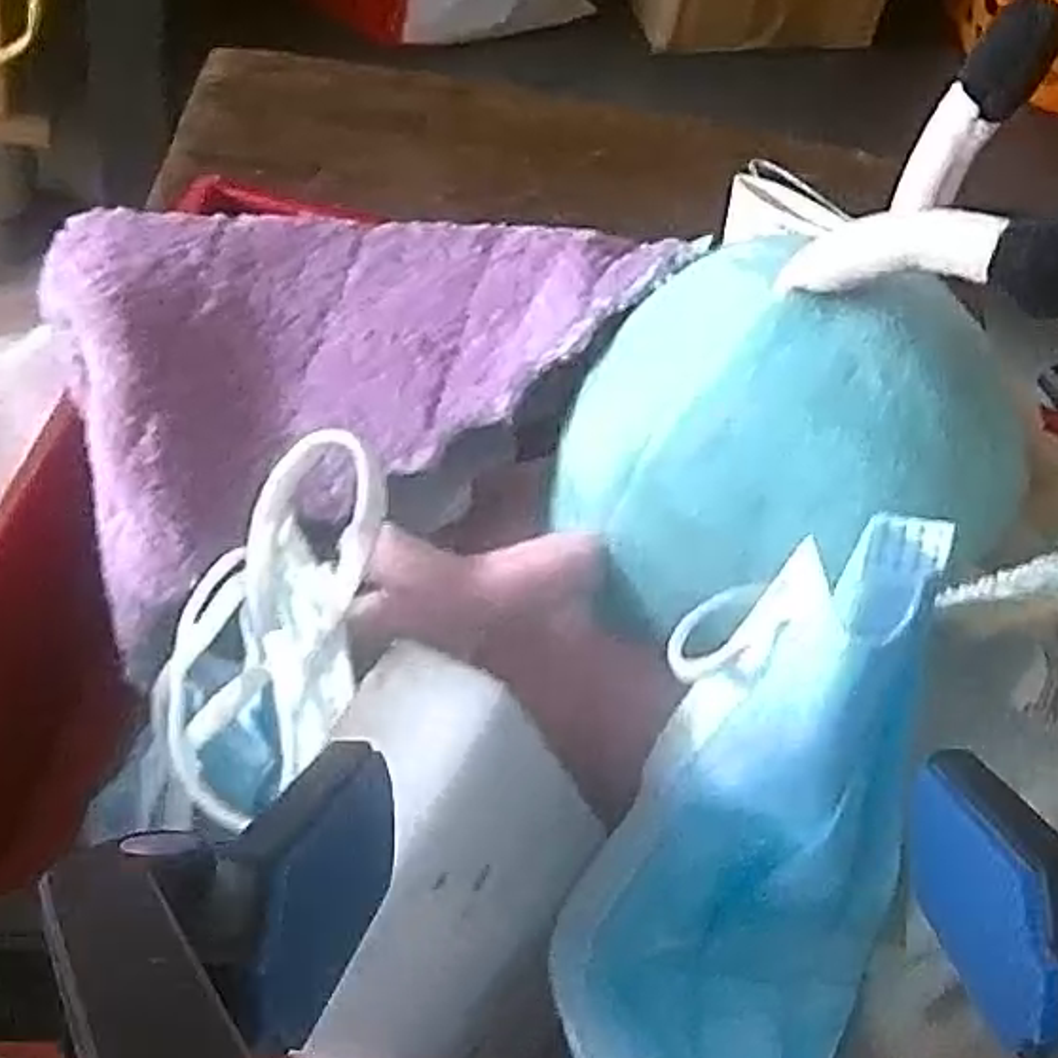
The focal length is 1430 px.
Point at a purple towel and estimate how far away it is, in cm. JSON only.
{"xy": [215, 342], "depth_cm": 23.4}
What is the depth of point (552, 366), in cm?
23.5
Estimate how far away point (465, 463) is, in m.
0.235
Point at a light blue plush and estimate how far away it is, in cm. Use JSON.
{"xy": [742, 418], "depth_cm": 21.3}
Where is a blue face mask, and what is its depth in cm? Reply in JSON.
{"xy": [711, 948], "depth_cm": 22.0}
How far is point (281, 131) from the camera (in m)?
0.444
